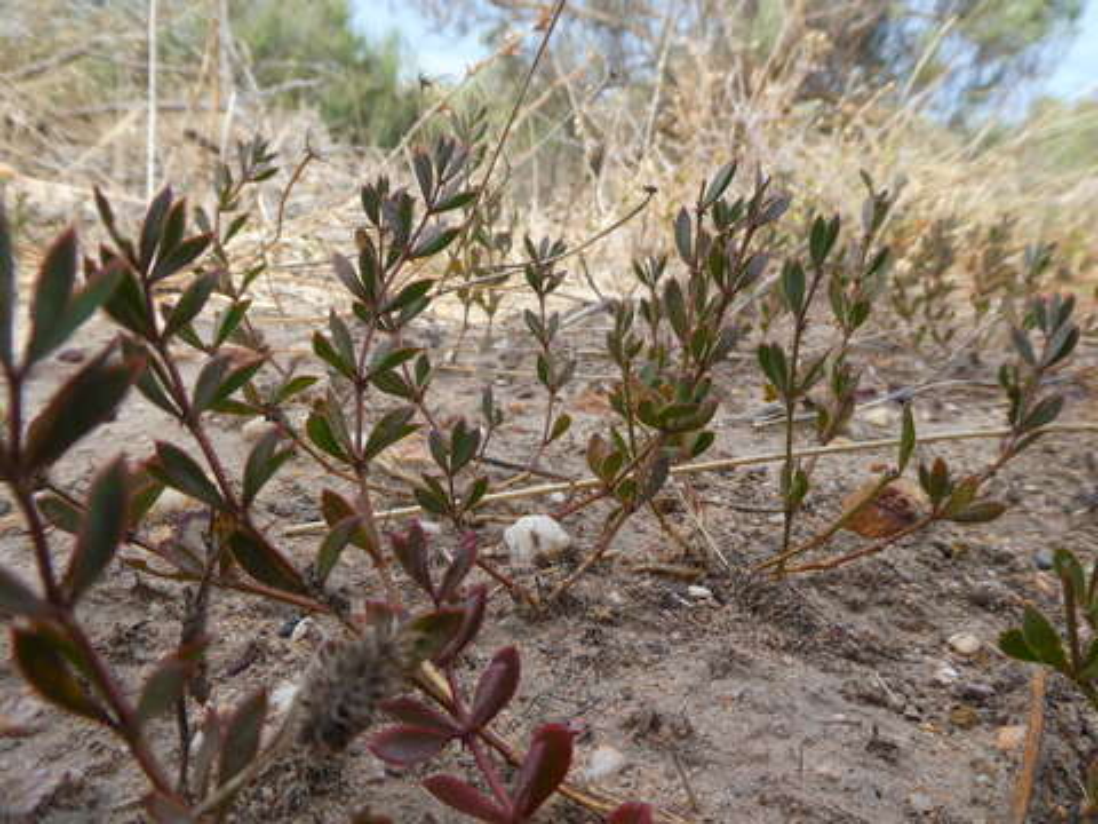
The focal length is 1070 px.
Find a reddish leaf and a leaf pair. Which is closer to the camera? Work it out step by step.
Reddish leaf: at (99, 527), depth ~ 11.0 cm
Leaf pair: at (440, 726), depth ~ 15.3 cm
Comparison: 11.0 < 15.3
Closer: reddish leaf
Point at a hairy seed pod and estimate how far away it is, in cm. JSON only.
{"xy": [348, 687], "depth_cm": 11.7}
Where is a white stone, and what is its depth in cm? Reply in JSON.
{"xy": [536, 539], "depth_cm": 23.7}
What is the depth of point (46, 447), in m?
0.108
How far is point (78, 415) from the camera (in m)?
0.108
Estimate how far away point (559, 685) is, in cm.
19.4
